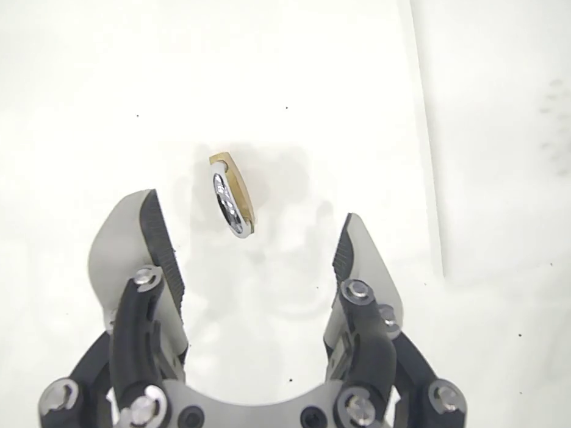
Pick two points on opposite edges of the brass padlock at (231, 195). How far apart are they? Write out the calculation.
Physical size: about 1.7 cm
Edges: (217, 200), (247, 190)
Size in pixels = sqrt((247 - 217)^2 + (200 - 190)^2) = 32 px
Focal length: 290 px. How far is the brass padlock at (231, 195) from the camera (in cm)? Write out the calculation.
Distance = focal length * physical size / size in pixels = 290 * 1.7 / 32 = 15.4 cm
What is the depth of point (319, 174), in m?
0.181
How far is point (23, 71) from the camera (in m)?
0.165
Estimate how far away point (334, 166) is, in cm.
18.0
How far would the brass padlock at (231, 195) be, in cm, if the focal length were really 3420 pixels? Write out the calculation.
Distance = focal length * physical size / size in pixels = 3420 * 1.7 / 32 = 181.7 cm
